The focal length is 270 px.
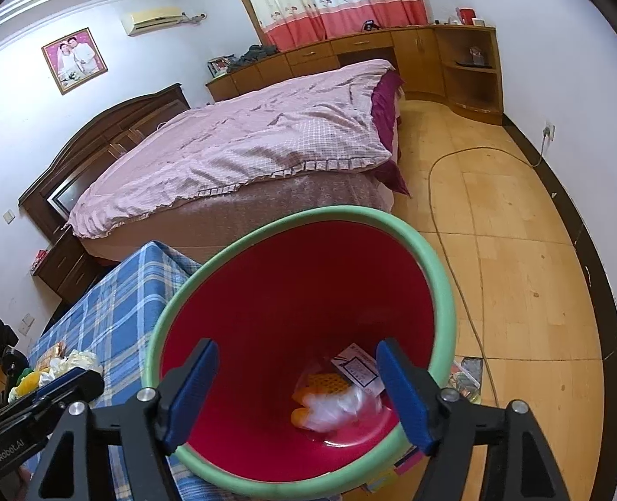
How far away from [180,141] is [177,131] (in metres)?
0.484

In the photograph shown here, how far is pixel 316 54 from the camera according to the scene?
2252 millimetres

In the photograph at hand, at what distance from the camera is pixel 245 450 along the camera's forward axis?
0.593 ft

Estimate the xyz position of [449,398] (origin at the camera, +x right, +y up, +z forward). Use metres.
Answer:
(0.046, -0.046, 0.067)

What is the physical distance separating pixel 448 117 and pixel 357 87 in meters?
1.291

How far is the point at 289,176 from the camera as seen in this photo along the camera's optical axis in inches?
24.06

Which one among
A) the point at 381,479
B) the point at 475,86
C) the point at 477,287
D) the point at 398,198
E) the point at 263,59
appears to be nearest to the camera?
the point at 381,479

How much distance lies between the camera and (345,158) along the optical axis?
55.5cm

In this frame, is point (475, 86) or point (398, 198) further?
point (475, 86)

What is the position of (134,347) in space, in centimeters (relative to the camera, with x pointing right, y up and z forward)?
(-19.4, -10.5, 23.5)

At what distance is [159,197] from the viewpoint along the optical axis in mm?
856

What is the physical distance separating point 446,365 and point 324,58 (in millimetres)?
2989

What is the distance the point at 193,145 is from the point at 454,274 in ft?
4.276

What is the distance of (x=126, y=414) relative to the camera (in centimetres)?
5.5

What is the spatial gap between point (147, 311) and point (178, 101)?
119.10 inches

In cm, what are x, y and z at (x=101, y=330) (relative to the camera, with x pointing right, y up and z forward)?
(-29.3, -10.7, 28.0)

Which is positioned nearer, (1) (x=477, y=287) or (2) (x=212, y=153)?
(1) (x=477, y=287)

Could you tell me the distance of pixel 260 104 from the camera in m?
1.297

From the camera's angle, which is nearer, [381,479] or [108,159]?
[381,479]

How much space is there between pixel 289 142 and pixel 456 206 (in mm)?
819

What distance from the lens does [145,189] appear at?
94.4 cm

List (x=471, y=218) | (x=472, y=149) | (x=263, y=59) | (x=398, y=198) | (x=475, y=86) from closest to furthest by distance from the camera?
(x=471, y=218)
(x=398, y=198)
(x=472, y=149)
(x=475, y=86)
(x=263, y=59)

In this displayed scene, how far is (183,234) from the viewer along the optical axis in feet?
2.799
